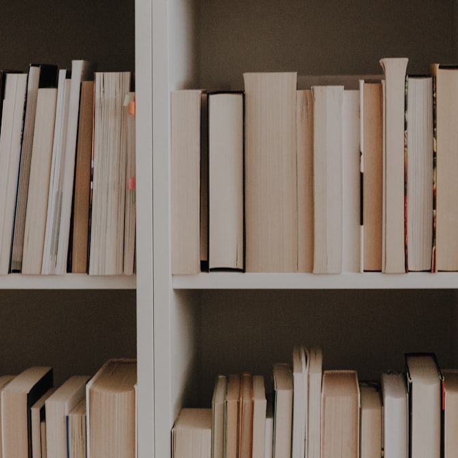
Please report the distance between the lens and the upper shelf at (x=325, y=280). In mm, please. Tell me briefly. About 1077 millimetres.
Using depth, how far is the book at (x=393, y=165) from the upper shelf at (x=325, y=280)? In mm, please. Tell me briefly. Just about 148 millimetres.
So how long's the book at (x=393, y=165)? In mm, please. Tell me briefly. 234 millimetres, roughly.
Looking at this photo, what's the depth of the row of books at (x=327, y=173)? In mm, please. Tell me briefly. It's 1066 millimetres away.
